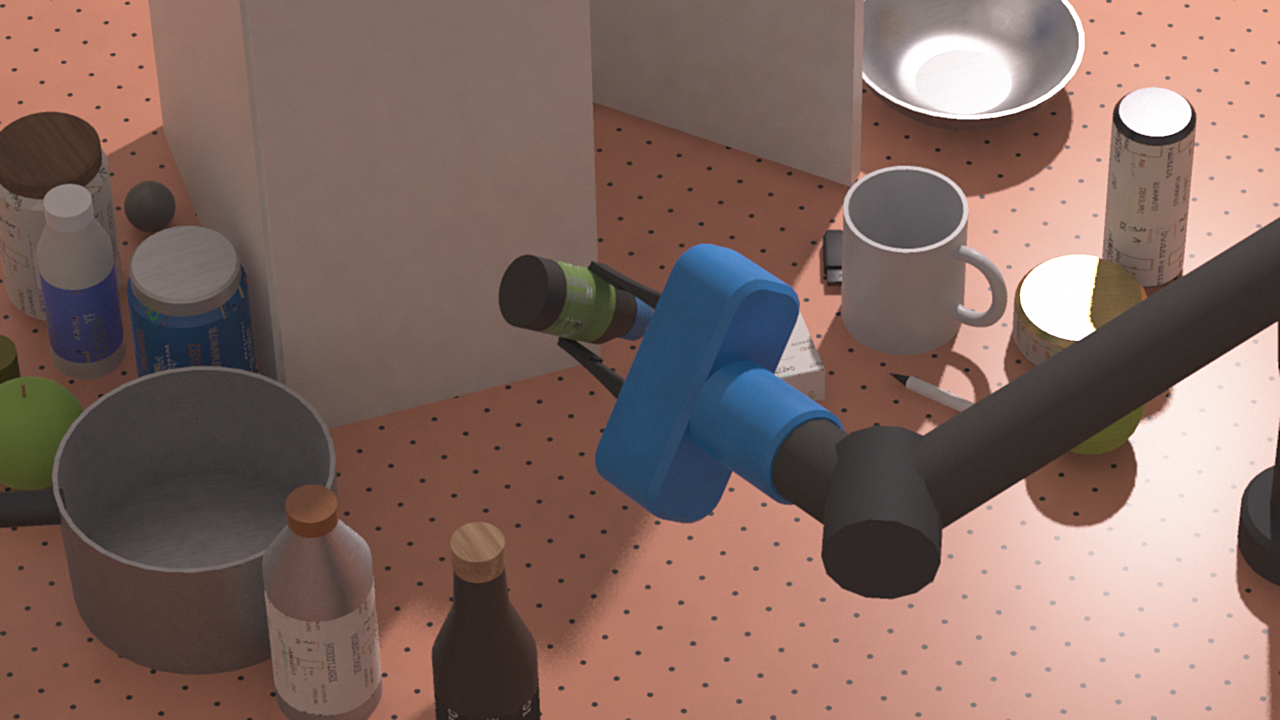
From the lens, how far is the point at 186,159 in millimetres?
3142

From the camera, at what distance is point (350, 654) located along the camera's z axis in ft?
9.198

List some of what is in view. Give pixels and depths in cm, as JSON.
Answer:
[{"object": "jar", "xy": [189, 302], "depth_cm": 292.8}, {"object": "ball", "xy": [149, 206], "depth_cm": 312.5}]

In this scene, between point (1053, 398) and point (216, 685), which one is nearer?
point (1053, 398)

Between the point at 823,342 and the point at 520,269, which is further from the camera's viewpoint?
the point at 823,342

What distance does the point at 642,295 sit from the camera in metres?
2.794

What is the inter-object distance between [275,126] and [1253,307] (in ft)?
1.936

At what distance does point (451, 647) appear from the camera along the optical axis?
267.9 cm

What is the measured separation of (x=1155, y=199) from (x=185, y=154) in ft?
2.086

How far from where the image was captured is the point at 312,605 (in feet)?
9.071

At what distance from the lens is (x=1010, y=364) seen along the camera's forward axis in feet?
10.008

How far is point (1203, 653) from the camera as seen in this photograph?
2.877 metres

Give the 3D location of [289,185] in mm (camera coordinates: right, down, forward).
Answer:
(-210, -105, 2865)

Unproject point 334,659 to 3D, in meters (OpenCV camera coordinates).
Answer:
(-0.179, 0.176, 2.800)

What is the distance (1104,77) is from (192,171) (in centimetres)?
62.2

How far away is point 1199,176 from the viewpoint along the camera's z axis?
3170 millimetres

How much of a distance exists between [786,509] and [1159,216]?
0.314 metres

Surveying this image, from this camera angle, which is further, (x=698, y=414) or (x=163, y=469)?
(x=163, y=469)
